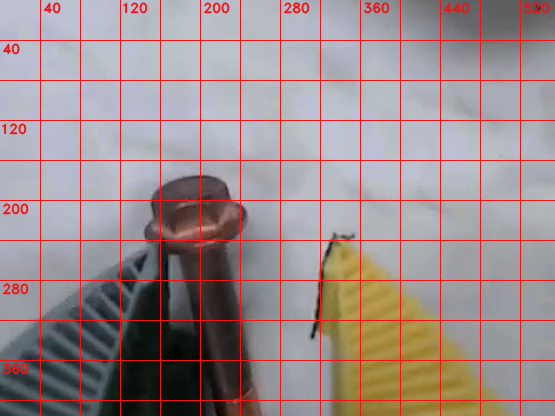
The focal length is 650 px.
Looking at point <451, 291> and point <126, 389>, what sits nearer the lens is point <126, 389>.
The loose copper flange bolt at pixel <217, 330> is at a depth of 123 mm.
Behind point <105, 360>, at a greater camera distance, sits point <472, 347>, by 46 mm.
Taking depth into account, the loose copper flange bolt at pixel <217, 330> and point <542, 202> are 68 mm apart.
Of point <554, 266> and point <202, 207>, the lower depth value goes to point <202, 207>.
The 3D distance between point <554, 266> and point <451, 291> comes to 21 mm.
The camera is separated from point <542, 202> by 133 mm.
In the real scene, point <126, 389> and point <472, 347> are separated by 78 mm, point to point.
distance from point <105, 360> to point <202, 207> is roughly 31 mm
